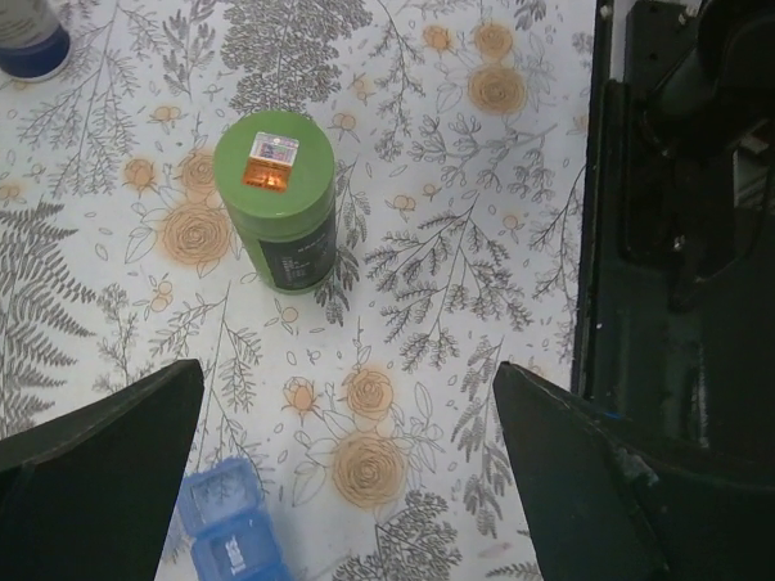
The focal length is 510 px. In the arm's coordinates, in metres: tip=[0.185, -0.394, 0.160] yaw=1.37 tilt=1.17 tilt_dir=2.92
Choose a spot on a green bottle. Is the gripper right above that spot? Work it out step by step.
Green bottle: at (274, 163)
Where the gripper would land: (342, 417)
Error right in the picture: about -0.029 m
Error up in the picture: about 0.089 m
Picture right, in the arm's axes = (cos(yaw), sin(yaw)) = (cos(1.37), sin(1.37)) = (0.199, 0.980)
Picture up, in the arm's axes = (-sin(yaw), cos(yaw)) = (-0.980, 0.199)
Move = error right * picture right + error up * picture up = -0.029 * (0.199, 0.980) + 0.089 * (-0.980, 0.199) = (-0.093, -0.011) m
Target = tip + move = (0.185, -0.394) + (-0.093, -0.011) = (0.092, -0.405) m
Length of the move = sqrt((-0.093)^2 + (-0.011)^2) = 0.094 m
Lined up (within 0.02 m)? 0.094 >= 0.02, so no
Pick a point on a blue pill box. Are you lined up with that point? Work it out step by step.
Blue pill box: at (225, 491)
Where the gripper would land: (342, 417)
Error right in the picture: about -0.059 m
Error up in the picture: about -0.040 m
Picture right, in the arm's axes = (cos(yaw), sin(yaw)) = (cos(1.37), sin(1.37)) = (0.199, 0.980)
Picture up, in the arm's axes = (-sin(yaw), cos(yaw)) = (-0.980, 0.199)
Move = error right * picture right + error up * picture up = -0.059 * (0.199, 0.980) + (-0.040) * (-0.980, 0.199) = (0.027, -0.066) m
Target = tip + move = (0.185, -0.394) + (0.027, -0.066) = (0.212, -0.460) m
Length of the move = sqrt(0.027^2 + (-0.066)^2) = 0.071 m
Lined up (within 0.02 m)? 0.071 >= 0.02, so no
